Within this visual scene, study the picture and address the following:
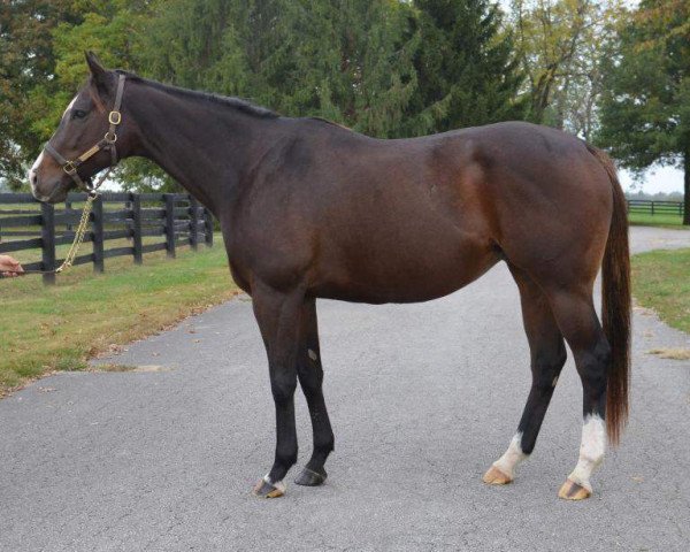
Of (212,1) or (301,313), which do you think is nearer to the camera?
(301,313)

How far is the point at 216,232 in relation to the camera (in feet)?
112

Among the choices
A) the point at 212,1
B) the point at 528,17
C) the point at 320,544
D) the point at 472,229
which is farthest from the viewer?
the point at 528,17

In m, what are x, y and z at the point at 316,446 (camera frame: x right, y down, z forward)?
(-0.15, 0.92, 4.54)

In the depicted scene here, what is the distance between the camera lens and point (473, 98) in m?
37.8

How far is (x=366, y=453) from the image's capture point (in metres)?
4.89

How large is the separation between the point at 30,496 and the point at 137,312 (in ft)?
22.1

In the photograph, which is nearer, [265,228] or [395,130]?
[265,228]

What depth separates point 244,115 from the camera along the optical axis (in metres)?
4.72

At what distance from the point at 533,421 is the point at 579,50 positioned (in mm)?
45621

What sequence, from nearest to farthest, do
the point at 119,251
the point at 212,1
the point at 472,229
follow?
1. the point at 472,229
2. the point at 119,251
3. the point at 212,1

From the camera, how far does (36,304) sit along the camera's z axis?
11625mm

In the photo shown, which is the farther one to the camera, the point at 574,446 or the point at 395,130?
the point at 395,130

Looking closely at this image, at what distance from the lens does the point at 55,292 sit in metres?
12.9

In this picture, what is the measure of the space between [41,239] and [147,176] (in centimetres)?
2608

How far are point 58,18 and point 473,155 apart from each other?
42.8m

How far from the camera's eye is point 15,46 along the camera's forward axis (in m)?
38.1

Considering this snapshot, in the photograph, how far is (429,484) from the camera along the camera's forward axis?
14.1ft

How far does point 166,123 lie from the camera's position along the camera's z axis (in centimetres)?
469

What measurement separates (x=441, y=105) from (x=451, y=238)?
33343 mm

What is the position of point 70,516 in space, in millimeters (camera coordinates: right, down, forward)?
(-1250, 1098, 3855)

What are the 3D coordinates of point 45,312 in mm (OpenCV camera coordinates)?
(-3850, 466, 10875)

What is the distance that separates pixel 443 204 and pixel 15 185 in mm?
38399
